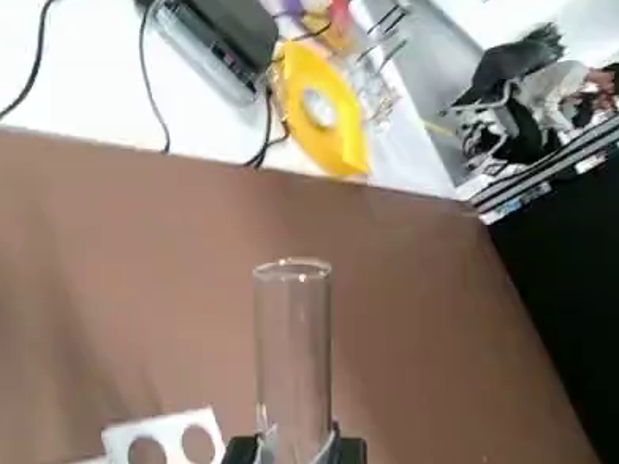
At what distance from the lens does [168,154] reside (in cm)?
58.2

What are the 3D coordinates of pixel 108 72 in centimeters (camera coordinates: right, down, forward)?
(-18.5, -14.7, 58.3)

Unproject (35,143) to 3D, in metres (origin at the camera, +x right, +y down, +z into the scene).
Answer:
(-0.202, -0.065, 0.465)

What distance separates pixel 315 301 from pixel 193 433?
210mm

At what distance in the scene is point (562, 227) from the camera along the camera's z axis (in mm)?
1271

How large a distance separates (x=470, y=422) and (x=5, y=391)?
62.7 cm

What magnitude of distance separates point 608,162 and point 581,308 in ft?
0.99

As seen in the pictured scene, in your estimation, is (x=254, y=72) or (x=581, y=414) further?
(x=581, y=414)

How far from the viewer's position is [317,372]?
5.47 inches

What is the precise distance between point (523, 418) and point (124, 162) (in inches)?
30.20

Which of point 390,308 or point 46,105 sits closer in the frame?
point 46,105

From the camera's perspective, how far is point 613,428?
120.2cm

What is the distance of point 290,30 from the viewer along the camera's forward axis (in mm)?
949

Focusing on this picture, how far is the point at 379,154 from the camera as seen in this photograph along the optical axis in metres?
1.03

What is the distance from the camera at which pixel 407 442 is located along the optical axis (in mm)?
663

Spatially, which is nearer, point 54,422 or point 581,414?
point 54,422

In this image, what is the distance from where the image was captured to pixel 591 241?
124.0 centimetres
